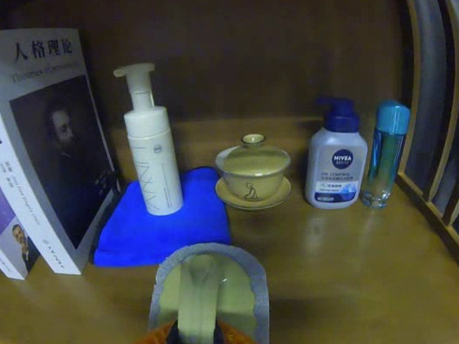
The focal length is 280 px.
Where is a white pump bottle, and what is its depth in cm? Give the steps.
Location: (150, 145)
Edges: (129, 144), (172, 135)
Size in pixels = √((172 - 129)² + (144 - 135)²) = 44 px
Actual size ≈ 4.2 cm
Depth = focal length · actual size / size in pixels = 280 · 4.2 / 44 = 26.7 cm
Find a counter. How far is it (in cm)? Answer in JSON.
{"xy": [359, 297], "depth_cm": 20.2}
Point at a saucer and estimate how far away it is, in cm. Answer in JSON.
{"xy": [234, 198], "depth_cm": 31.2}
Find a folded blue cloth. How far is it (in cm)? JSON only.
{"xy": [152, 232], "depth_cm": 26.8}
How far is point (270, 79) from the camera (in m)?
0.293
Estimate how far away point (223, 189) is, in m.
0.325
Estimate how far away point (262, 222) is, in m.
0.298
